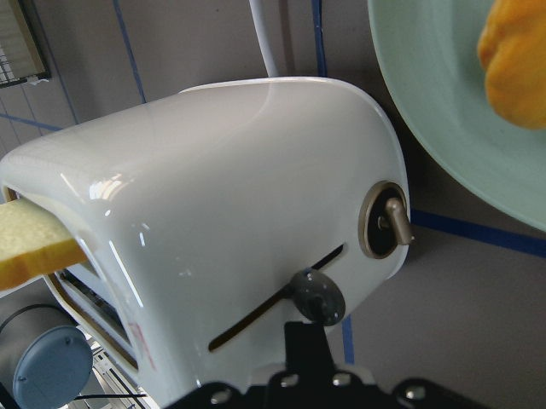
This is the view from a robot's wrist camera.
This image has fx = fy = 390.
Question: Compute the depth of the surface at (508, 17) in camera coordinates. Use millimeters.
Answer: 128 millimeters

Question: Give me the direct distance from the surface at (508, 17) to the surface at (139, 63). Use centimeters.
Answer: 34.7 centimeters

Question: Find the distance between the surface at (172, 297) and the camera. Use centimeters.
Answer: 12.9 centimeters

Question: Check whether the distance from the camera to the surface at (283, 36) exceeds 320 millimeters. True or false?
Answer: false

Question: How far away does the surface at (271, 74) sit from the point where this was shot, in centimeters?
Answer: 25.3 centimeters

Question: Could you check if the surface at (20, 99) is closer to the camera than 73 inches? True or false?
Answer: true

